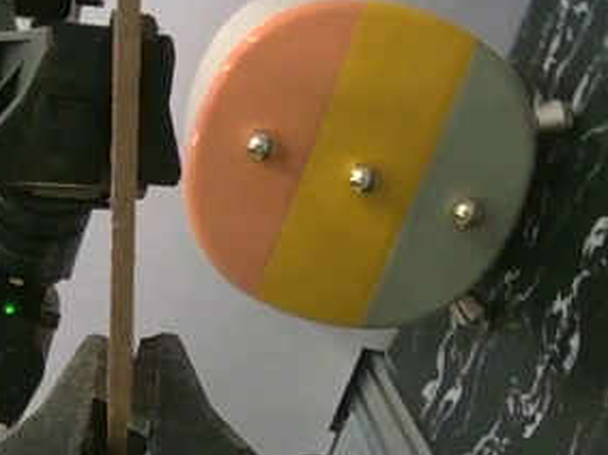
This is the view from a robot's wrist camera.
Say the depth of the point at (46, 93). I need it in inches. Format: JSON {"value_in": 13.7}
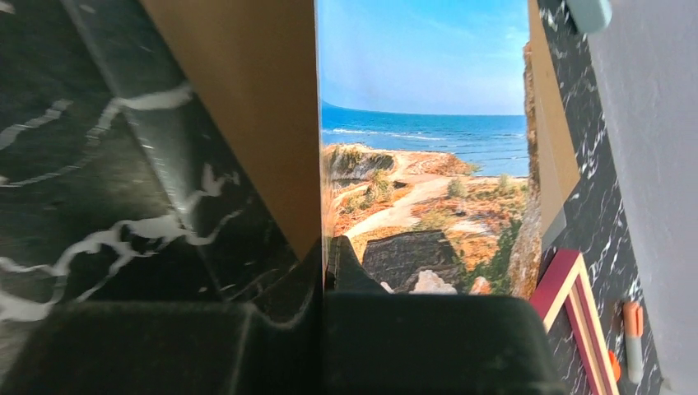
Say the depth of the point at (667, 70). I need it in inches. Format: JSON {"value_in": 15.1}
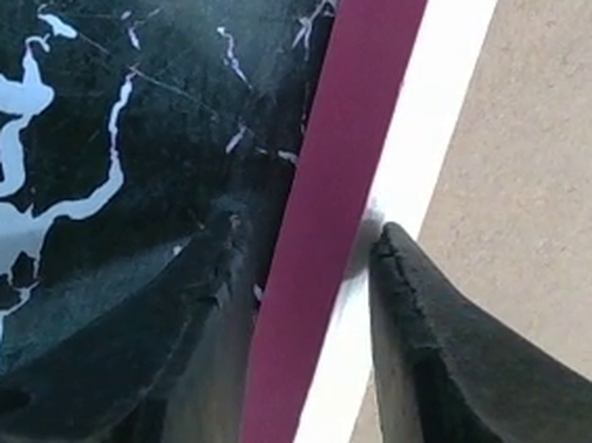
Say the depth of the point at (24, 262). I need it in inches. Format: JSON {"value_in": 5.5}
